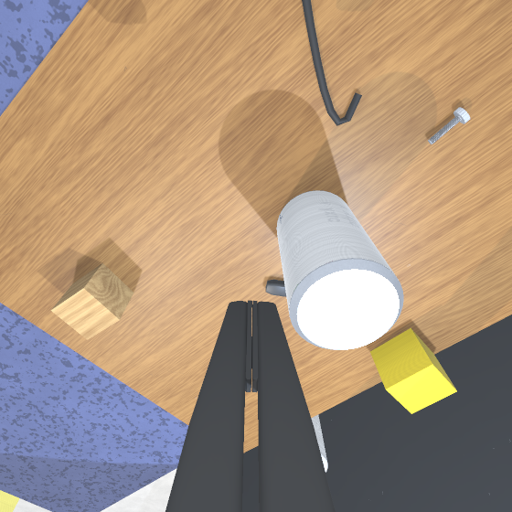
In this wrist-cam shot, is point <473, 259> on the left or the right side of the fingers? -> Easy: right.
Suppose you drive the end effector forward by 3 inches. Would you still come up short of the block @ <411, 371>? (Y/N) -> Y
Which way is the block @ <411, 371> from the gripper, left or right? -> Right, no doubt.
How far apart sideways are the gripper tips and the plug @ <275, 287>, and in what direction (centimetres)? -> It comes to 2.1 centimetres to the right.
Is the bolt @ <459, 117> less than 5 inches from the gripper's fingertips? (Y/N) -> N
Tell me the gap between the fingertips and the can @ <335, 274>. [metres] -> That's about 0.060 metres.
